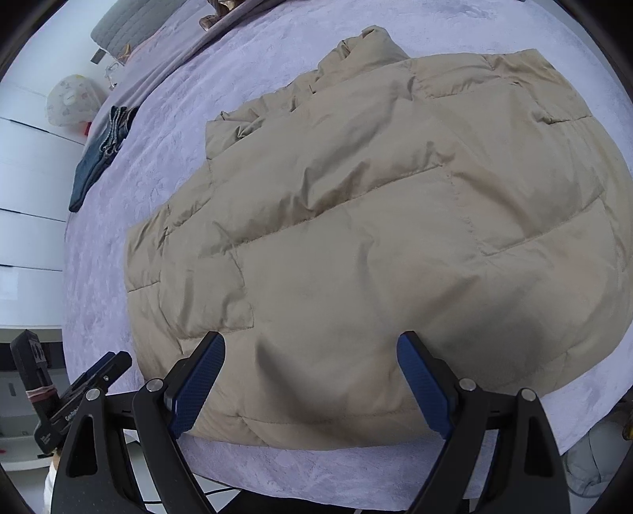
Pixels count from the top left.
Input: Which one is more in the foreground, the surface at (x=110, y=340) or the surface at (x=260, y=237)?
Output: surface at (x=260, y=237)
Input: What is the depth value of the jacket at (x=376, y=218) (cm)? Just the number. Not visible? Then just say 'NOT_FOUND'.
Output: 12
